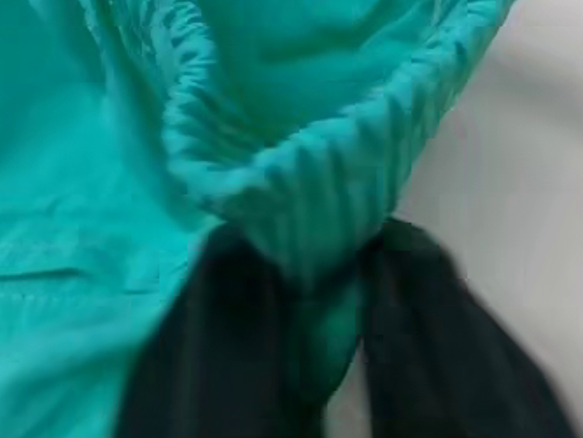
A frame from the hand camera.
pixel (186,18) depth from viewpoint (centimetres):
7.5
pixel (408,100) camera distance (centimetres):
6.9
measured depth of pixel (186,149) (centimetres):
7.0
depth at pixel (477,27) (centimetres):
7.3
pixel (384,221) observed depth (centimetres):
7.9
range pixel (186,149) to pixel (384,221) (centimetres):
2.4
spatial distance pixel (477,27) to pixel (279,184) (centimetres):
2.7
